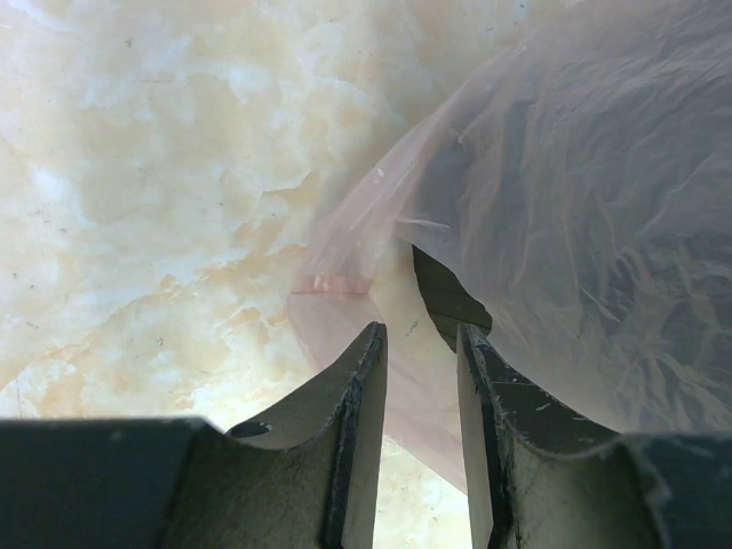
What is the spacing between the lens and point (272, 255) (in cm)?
23.7

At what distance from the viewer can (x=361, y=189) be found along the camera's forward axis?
251 mm

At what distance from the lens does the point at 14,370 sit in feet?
0.667

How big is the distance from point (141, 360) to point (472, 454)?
168 millimetres

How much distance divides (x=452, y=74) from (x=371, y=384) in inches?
8.56

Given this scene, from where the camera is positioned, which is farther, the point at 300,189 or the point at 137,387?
the point at 300,189

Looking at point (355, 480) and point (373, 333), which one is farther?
point (373, 333)

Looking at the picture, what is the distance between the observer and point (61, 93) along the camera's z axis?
0.206m

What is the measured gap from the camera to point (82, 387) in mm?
212

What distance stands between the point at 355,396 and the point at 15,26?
0.668 ft

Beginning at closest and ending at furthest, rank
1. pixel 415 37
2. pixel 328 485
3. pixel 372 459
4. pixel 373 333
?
pixel 328 485
pixel 372 459
pixel 373 333
pixel 415 37

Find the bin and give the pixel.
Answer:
[447, 300]

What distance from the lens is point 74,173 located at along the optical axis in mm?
208

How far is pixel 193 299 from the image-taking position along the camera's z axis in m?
0.226

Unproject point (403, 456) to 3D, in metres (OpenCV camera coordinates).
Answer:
(0.021, 0.099, 0.266)

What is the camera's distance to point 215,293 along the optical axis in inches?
9.02

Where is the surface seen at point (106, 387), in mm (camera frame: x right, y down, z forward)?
(-106, 46, 215)

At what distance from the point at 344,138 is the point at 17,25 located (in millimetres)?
132
